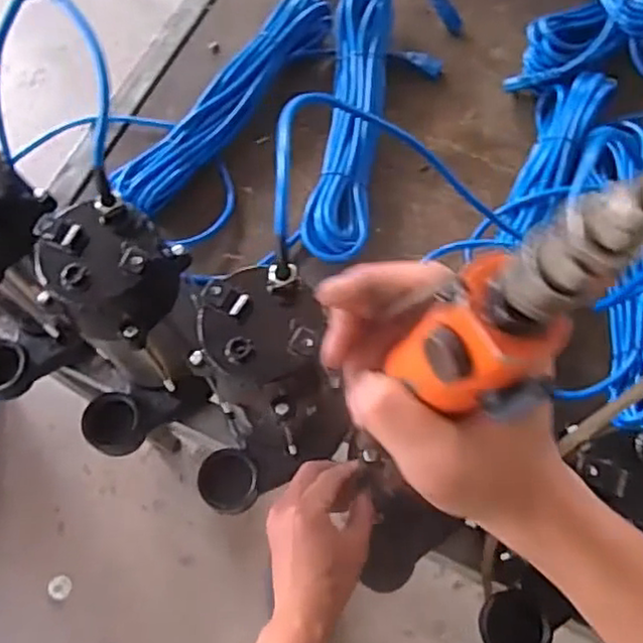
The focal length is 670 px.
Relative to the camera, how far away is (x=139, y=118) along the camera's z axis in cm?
80.1

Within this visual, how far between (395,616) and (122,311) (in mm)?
1055

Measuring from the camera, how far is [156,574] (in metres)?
1.38

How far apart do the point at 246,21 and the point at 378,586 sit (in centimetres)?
69.0

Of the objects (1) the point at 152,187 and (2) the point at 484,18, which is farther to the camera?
(2) the point at 484,18

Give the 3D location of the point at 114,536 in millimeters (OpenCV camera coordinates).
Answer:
(-426, 440, 1387)

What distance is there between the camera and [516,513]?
27.7 cm

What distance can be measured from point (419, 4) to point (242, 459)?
2.019ft

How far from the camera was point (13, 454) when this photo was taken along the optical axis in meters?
1.46

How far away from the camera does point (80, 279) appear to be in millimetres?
459

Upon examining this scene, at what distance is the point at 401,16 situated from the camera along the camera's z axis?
2.815 ft

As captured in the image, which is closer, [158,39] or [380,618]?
[158,39]

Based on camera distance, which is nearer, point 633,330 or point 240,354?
point 240,354

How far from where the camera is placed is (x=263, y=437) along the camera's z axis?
2.002 ft

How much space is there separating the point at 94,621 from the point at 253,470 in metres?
0.95

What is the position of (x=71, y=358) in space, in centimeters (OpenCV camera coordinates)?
(-24.8, 3.6, 66.5)

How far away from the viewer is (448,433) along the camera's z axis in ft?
0.82

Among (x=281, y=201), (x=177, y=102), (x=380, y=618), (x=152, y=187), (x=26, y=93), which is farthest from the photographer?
(x=26, y=93)

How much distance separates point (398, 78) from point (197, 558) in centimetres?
103.6

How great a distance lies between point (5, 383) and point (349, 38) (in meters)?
0.53

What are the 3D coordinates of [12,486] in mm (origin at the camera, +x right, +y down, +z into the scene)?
(-662, 352, 1445)

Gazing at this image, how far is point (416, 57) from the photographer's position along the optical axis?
2.637ft

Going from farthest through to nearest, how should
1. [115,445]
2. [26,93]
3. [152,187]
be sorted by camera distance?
[26,93] → [152,187] → [115,445]
